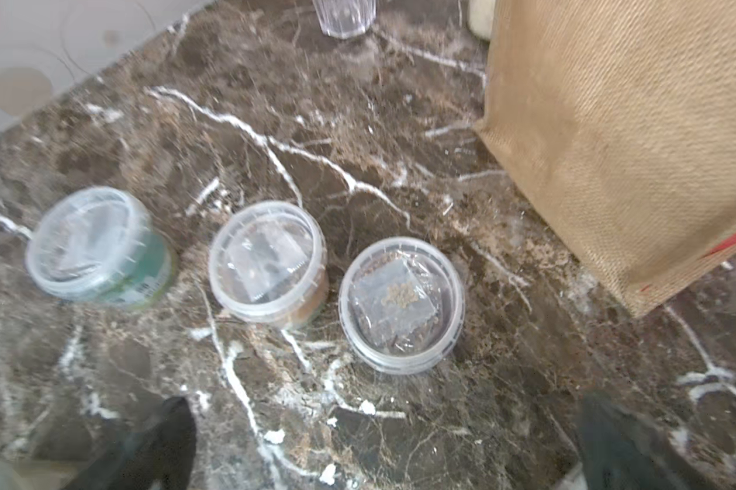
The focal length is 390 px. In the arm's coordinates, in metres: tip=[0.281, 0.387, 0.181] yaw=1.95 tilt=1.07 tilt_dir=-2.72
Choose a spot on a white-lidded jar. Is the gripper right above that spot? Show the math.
White-lidded jar: pixel (400, 287)
Going straight down, the gripper lands at: (407, 454)
Gap right in the image ≈ 0.000 m
Gap up in the image ≈ 0.073 m
Image right, in the arm's axes = (cos(yaw), sin(yaw)) = (cos(1.95), sin(1.95)) = (-0.370, 0.929)
Image up, in the arm's axes = (-sin(yaw), cos(yaw)) = (-0.929, -0.370)
Move = gap right × image right + gap up × image up = 0.000 × (-0.370, 0.929) + 0.073 × (-0.929, -0.370) = (-0.068, -0.027) m
New position = tip + move = (0.281, 0.387) + (-0.068, -0.027) = (0.213, 0.360) m
Length of the move = √((-0.068)² + (-0.027)²) = 0.073 m
Lined up (within 0.02 m)? 0.073 ≥ 0.02, so no
